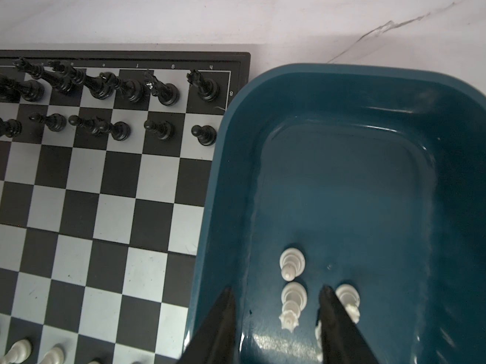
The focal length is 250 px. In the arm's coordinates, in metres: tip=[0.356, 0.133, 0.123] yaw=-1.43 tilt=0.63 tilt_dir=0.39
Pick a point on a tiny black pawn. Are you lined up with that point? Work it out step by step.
Tiny black pawn: pixel (12, 127)
Where the gripper would land if lowered vertically: (295, 246)
Offset right in the image ≈ -0.262 m
Offset up in the image ≈ 0.098 m
Image right, in the arm's axes = (cos(yaw), sin(yaw)) = (cos(-1.43), sin(-1.43)) = (0.140, -0.990)
Image up, in the arm's axes = (-sin(yaw), cos(yaw)) = (0.990, 0.140)
Move = offset right × image right + offset up × image up = -0.262 × (0.140, -0.990) + 0.098 × (0.990, 0.140) = (0.060, 0.273) m
Target = tip + move = (0.356, 0.133) + (0.060, 0.273) = (0.416, 0.406) m
Length of the move = √(0.060² + 0.273²) = 0.280 m
Lined up (within 0.02 m)? 0.280 ≥ 0.02, so no
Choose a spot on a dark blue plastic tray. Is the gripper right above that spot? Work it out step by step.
Dark blue plastic tray: pixel (467, 217)
Where the gripper would land if lowered vertically: (295, 246)
Offset right in the image ≈ 0.109 m
Offset up in the image ≈ 0.024 m
Image right, in the arm's axes = (cos(yaw), sin(yaw)) = (cos(-1.43), sin(-1.43)) = (0.140, -0.990)
Image up, in the arm's axes = (-sin(yaw), cos(yaw)) = (0.990, 0.140)
Move = offset right × image right + offset up × image up = 0.109 × (0.140, -0.990) + 0.024 × (0.990, 0.140) = (0.039, -0.105) m
Target = tip + move = (0.356, 0.133) + (0.039, -0.105) = (0.395, 0.028) m
Length of the move = √(0.039² + (-0.105)²) = 0.112 m
Lined up (within 0.02 m)? 0.112 ≥ 0.02, so no
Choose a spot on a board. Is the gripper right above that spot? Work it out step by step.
Board: pixel (36, 301)
Where the gripper would land if lowered vertically: (295, 246)
Offset right in the image ≈ -0.225 m
Offset up in the image ≈ -0.047 m
Image right, in the arm's axes = (cos(yaw), sin(yaw)) = (cos(-1.43), sin(-1.43)) = (0.140, -0.990)
Image up, in the arm's axes = (-sin(yaw), cos(yaw)) = (0.990, 0.140)
Move = offset right × image right + offset up × image up = -0.225 × (0.140, -0.990) + (-0.047) × (0.990, 0.140) = (-0.078, 0.216) m
Target = tip + move = (0.356, 0.133) + (-0.078, 0.216) = (0.278, 0.349) m
Length of the move = √((-0.078)² + 0.216²) = 0.230 m
Lined up (within 0.02 m)? 0.230 ≥ 0.02, so no
